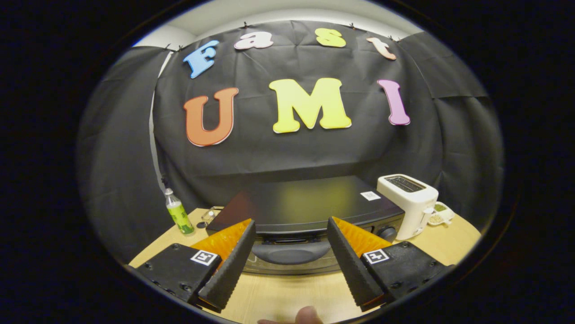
Q: Tell me if the white pop-up toaster at <411, 202> is nearer to the camera than 10 cm. Write 1 for yes and 0 for no.
A: 0
Q: Give the depth of the small white sticker at <370, 195> relative to the camera. Give it in centimeters.
A: 24.9 cm
Q: What's the front-to-back distance from the toaster oven at <310, 204> to the point at <400, 117>, relative to the camera, in centimeters?
A: 28.8 cm
Q: Could you check if the round knob at <387, 232> is closer to the camera than 12 cm? Write 1 for yes and 0 for no.
A: 0
Q: Judging from the image, how far is the round knob at <387, 232> from the toaster oven at <310, 204>, in centimeters?
A: 15.1 cm
Q: What's the distance from my viewpoint to the point at <342, 168>, in centimeters?
A: 58.6 cm
Q: I need to know if the point at <247, 135> is closer than 120 cm to the camera. Write 1 for yes and 0 for no.
A: 1
